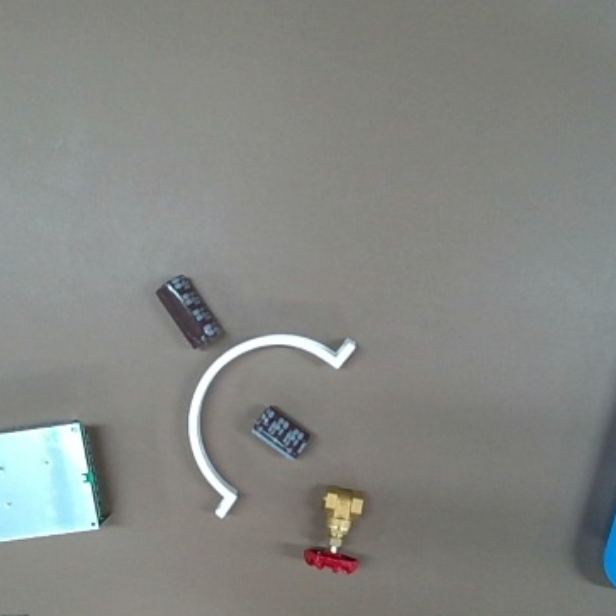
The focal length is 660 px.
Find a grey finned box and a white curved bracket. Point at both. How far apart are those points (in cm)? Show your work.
Grey finned box: pixel (26, 482), depth ≈ 58.6 cm
White curved bracket: pixel (279, 340), depth ≈ 58.7 cm
Offset in the image plane ≈ 25.9 cm
Depth offset = 58.7 − 58.6 = 0.1 cm
Distance = √(offset in the image plane² + depth offset²) = √(25.9² + 0.1²) = 25.9 cm
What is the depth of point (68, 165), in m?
0.580
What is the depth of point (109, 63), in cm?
56.7
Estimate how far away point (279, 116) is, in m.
0.570
